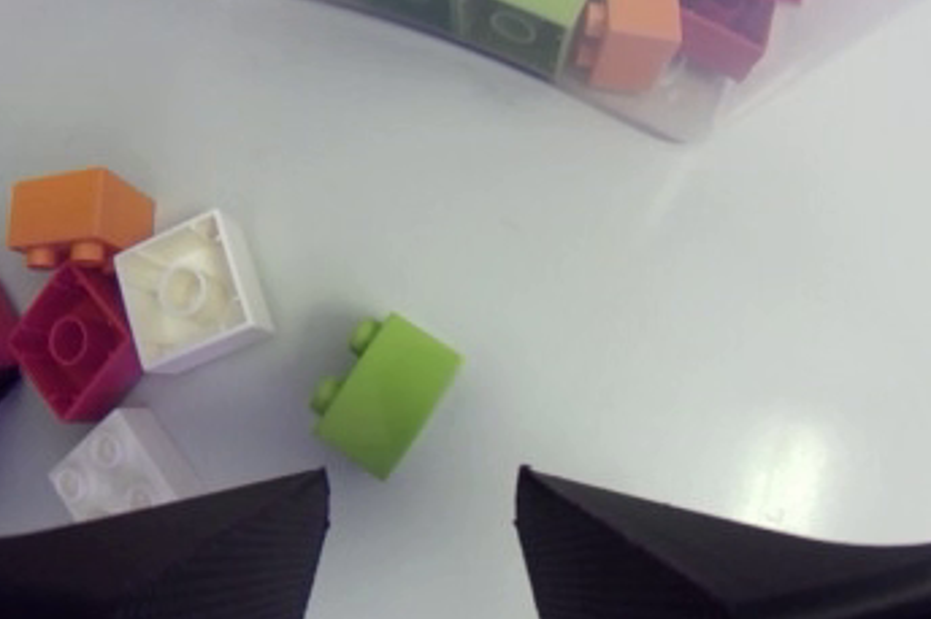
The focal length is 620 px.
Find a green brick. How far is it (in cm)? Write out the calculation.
Position in the image: (374, 406)
Endpoints: (343, 449), (419, 331)
Size in the image = sqrt((419 - 343)^2 + (449 - 331)^2) = 140 px
True size: about 2.9 cm
Depth = focal length * true size / size in the image = 620 * 2.9 / 140 = 12.8 cm
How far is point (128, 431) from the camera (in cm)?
14.1
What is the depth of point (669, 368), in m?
0.157
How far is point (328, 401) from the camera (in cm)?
13.0
